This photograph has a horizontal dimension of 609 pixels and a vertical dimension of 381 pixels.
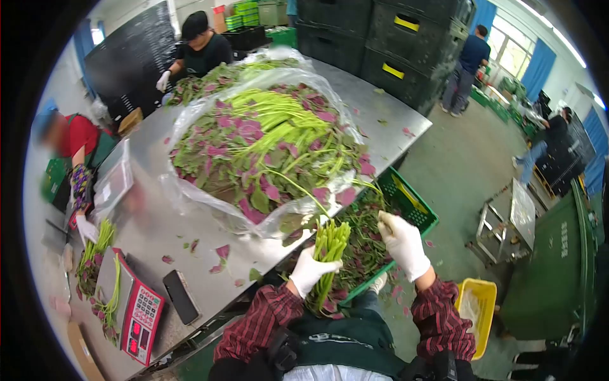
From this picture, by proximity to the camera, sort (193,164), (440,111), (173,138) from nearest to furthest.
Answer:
1. (193,164)
2. (173,138)
3. (440,111)

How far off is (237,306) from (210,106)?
65.6 cm

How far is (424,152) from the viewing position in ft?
6.38

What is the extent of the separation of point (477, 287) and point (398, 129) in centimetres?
125.3

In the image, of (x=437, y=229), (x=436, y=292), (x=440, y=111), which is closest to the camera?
(x=436, y=292)

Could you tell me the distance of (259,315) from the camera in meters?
0.32

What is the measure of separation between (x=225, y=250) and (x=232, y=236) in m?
0.05

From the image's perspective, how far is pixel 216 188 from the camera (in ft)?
1.53

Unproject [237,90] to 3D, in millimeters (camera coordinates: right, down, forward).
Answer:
(-308, -403, 580)

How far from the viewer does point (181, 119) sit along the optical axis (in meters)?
0.51

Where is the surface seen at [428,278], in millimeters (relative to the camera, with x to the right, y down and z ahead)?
(199, 146, 305)

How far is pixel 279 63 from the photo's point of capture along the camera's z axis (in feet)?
2.84

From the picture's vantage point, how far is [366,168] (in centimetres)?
62.8

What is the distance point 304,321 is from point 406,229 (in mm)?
362

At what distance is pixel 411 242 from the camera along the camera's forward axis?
0.32 meters

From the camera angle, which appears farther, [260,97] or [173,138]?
[260,97]

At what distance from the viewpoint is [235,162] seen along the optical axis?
46.4 centimetres

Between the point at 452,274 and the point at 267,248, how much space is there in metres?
1.53

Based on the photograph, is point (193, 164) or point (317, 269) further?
point (193, 164)

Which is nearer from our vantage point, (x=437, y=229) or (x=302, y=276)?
(x=302, y=276)

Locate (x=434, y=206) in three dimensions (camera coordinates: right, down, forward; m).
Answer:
(1.051, 0.053, 1.612)

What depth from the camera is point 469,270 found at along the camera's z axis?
1.29 meters

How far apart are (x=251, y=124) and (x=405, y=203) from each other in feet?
2.86
